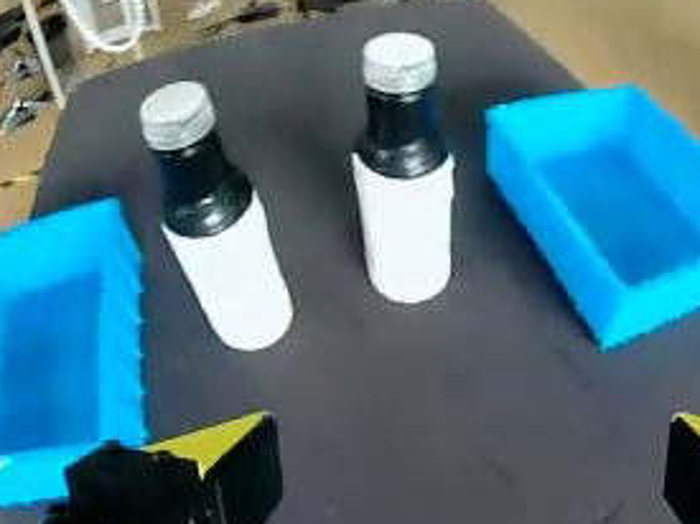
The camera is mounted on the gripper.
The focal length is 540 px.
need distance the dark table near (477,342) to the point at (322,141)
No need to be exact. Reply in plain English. About 287 mm apart.
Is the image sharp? No, it's somewhat soft and blurry.
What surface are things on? They are on a dark grey, flat tabletop.
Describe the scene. Two dark bottles with white caps and blank white wraps stand between two open blue bins. Black and yellow gripper parts show at the bottom edge. Behind them is a tan floor with some clutter at the upper left.
